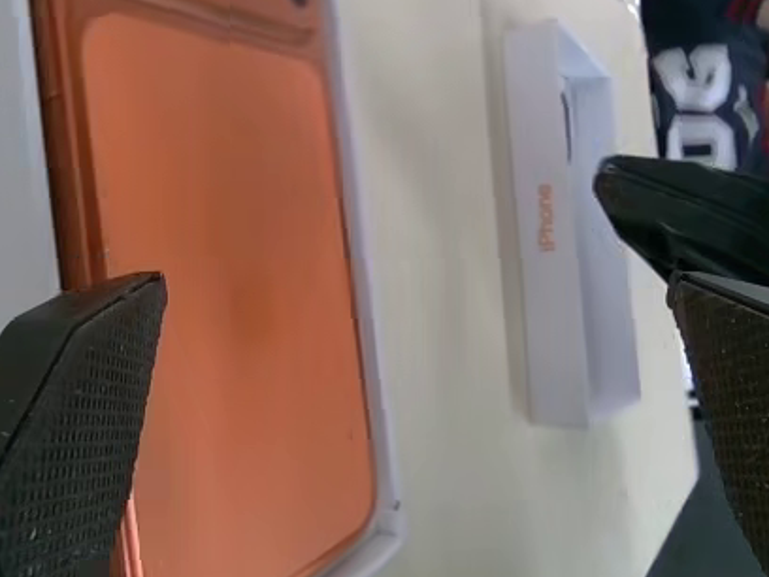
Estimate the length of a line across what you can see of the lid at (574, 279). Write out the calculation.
Real span ≈ 19.6 cm
Opposite edges: (555, 20), (586, 427)
Span in the image = sqrt((586 - 555)^2 + (427 - 20)^2) = 408 px
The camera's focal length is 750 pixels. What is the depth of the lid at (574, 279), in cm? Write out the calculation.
Distance from the camera = focal length * real span / span in the image = 750 * 19.6 / 408 = 36.0 cm
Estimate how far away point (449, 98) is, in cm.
31.4
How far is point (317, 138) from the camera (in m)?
0.178
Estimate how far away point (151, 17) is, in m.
0.132
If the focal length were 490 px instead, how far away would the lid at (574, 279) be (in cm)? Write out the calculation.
Distance from the camera = focal length * real span / span in the image = 490 * 19.6 / 408 = 23.5 cm
